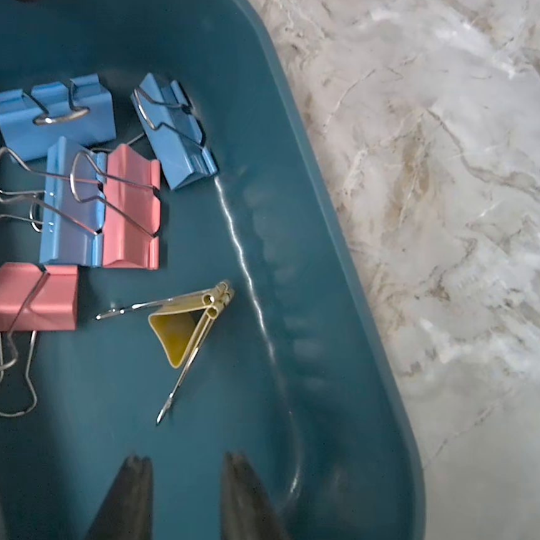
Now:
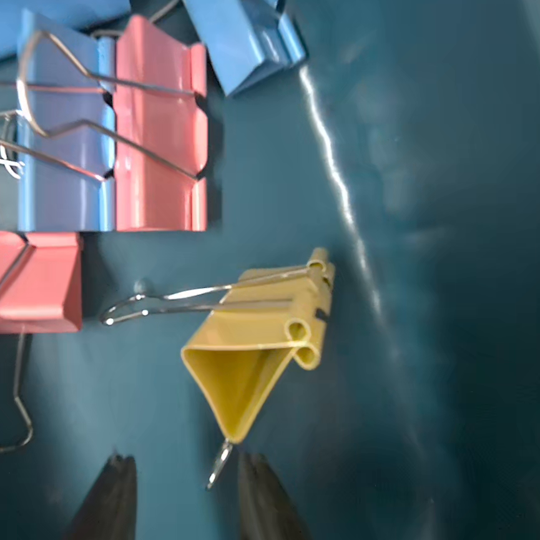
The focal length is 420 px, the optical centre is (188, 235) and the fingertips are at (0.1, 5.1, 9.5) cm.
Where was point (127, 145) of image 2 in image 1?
[116, 213]
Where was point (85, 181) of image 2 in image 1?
[86, 235]
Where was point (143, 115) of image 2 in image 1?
[125, 197]
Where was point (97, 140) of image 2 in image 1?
[96, 210]
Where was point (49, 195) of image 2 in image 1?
[64, 240]
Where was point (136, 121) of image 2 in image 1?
[121, 200]
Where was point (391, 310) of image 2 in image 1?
[268, 321]
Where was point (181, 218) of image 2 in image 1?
[143, 260]
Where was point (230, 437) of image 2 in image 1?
[176, 365]
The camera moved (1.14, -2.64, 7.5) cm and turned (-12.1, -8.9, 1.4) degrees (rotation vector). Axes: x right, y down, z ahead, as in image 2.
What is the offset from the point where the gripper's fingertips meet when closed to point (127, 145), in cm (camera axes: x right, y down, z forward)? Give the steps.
In image 1: (116, 213)
Lens distortion: small
Corrected for the turn = (116, 213) rotated by (12.1, 8.9, -1.4) degrees = (179, 124)
Disparity in x = 179 - 127 = 52 px
Pixels from centre = 179 - 188 = -9 px
Depth = (focal length * move right - pixels from centre * move ahead) / disparity = (420 * 1.14 - (-9) * 7.5) / 52 = (478.8 - (-67.5)) / 52 = 546.3 / 52 = 10.5 cm
Right of the camera: about -1.5 cm
Down from the camera: about -2.1 cm
Offset = (right, down, depth) - fingertips = (-1.5, -2.1, 10.5) - (0.1, 5.1, 9.5) = (-1.6, -7.2, 1.0) cm
If I closed now, would that point be between the fingertips? no
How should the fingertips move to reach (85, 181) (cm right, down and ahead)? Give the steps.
In image 1: (86, 235)
Lens distortion: small
Corrected for the turn = (86, 235) rotated by (12.1, 8.9, -1.4) degrees = (151, 148)
Disparity in x = 151 - 85 = 66 px
Pixels from centre = 151 - 188 = -37 px
Depth = (focal length * move right - pixels from centre * move ahead) / disparity = (420 * 1.14 - (-37) * 7.5) / 66 = (478.8 - (-277.5)) / 66 = 756.3 / 66 = 11.5 cm
Right of the camera = (x - centre x) * depth / focal length = (85 - 188) * 11.5 / 420 = -2.8 cm
Down from the camera = (y - centre y) * depth / focal length = (181 - 235) * 11.5 / 420 = -1.5 cm
Offset = (right, down, depth) - fingertips = (-2.8, -1.5, 11.5) - (0.1, 5.1, 9.5) = (-2.9, -6.6, 2.0) cm
If I closed now, would that point be between the fingertips? no
